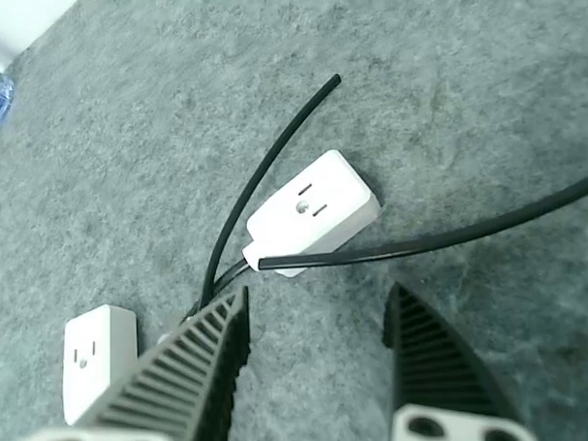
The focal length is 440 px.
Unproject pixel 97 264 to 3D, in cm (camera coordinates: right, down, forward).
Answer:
(-11.2, 2.5, 24.9)

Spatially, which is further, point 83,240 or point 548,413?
point 83,240

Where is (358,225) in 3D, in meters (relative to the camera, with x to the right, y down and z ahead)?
(0.026, 0.002, 0.174)

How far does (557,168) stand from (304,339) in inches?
4.38

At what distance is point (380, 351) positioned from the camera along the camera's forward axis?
16.1cm

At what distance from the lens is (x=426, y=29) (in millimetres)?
195

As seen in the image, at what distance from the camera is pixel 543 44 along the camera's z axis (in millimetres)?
171

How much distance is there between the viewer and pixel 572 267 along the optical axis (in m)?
0.144

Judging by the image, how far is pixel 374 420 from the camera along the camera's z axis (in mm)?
155

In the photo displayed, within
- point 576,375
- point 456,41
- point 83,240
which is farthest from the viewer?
point 83,240

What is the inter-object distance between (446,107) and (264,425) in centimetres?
14.6

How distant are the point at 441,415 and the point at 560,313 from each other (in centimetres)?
8.5

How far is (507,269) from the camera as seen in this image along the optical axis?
0.495 ft

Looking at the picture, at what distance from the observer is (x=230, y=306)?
0.119m

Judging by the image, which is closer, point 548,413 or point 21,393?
point 548,413

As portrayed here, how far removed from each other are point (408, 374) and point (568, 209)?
3.72 inches

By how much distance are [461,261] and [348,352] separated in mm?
53

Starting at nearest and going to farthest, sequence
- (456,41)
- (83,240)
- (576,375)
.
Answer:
1. (576,375)
2. (456,41)
3. (83,240)

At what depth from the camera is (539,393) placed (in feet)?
0.455

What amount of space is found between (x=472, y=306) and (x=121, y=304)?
0.171 meters

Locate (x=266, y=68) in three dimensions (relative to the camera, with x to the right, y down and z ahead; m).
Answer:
(-0.014, -0.081, 0.234)

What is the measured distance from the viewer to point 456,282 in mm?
155
